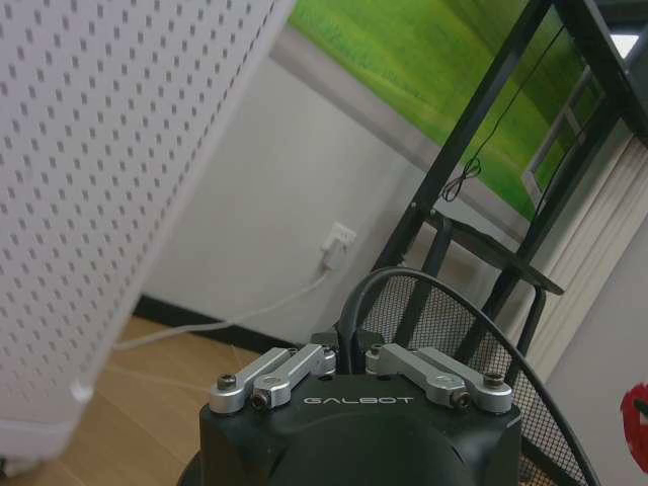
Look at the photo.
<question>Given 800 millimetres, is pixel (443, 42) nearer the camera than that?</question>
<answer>No.</answer>
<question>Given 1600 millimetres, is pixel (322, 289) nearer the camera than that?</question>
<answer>Yes.</answer>
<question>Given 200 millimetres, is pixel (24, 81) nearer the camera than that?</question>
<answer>No.</answer>
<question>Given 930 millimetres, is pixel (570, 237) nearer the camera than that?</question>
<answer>No.</answer>
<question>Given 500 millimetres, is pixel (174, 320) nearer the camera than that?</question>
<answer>No.</answer>
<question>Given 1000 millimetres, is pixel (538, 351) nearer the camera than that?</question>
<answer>No.</answer>
